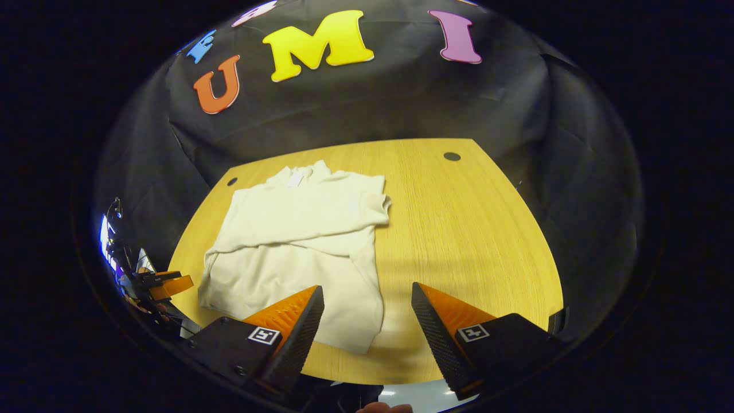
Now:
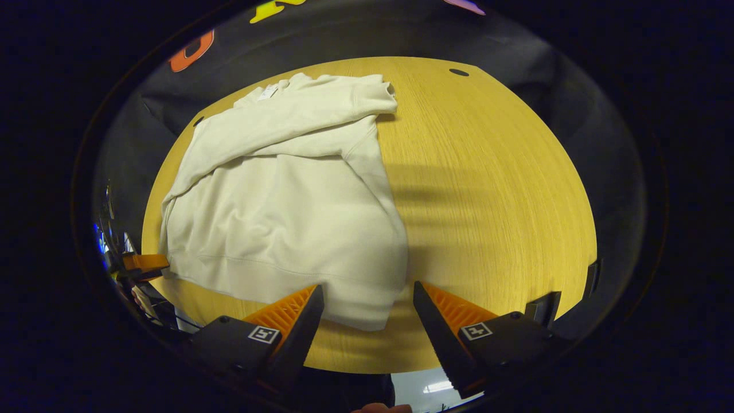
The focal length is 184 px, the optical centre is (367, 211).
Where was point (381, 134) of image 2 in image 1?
[377, 238]
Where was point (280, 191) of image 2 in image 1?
[310, 274]
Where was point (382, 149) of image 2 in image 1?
[377, 251]
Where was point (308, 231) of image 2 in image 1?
[327, 300]
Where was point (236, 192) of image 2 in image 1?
[278, 267]
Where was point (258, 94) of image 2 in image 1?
[287, 177]
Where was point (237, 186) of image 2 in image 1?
[278, 263]
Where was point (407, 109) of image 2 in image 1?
[399, 211]
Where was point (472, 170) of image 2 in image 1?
[435, 264]
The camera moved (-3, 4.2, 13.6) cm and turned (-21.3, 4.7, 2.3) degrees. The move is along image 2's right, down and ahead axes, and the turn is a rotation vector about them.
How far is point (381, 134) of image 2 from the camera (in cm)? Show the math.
In image 1: (377, 238)
Lens distortion: too large to triangulate
Depth by eye ≈ 22.6 cm
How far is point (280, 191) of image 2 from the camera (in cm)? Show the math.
In image 1: (310, 274)
Lens distortion: too large to triangulate
Depth by eye ≈ 19.5 cm
